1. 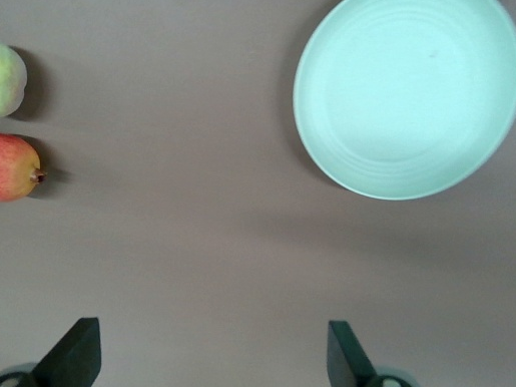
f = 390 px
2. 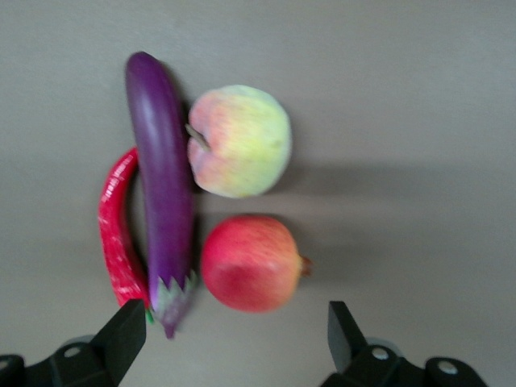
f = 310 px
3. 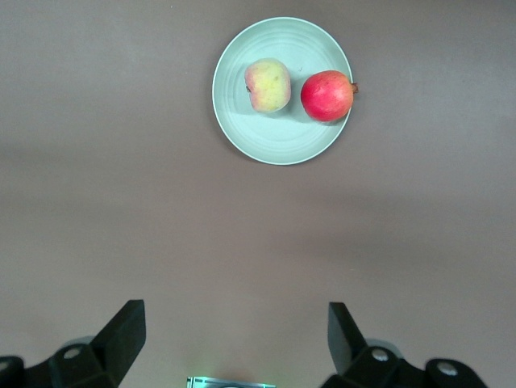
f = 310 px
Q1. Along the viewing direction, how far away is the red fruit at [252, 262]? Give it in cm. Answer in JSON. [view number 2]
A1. {"answer_cm": 22.0}

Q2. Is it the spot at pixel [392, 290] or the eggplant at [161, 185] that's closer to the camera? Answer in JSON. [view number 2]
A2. {"answer": "eggplant at [161, 185]"}

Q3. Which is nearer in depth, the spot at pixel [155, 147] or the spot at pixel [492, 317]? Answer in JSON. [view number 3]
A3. {"answer": "spot at pixel [155, 147]"}

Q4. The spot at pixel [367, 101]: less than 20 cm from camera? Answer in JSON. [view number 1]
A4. {"answer": false}

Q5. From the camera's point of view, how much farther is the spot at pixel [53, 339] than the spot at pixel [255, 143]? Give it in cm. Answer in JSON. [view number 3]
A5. {"answer_cm": 10.7}

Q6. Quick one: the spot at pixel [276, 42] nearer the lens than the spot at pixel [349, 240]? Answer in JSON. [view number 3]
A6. {"answer": true}

